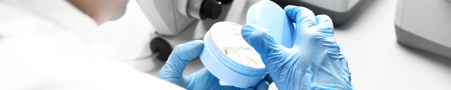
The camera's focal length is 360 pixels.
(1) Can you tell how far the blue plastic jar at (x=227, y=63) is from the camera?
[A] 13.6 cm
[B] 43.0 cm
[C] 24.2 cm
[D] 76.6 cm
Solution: [B] 43.0 cm
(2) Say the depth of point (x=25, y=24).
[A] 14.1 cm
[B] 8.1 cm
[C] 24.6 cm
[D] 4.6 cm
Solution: [C] 24.6 cm
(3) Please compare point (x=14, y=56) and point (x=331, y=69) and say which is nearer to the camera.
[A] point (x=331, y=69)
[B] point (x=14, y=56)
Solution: [B] point (x=14, y=56)
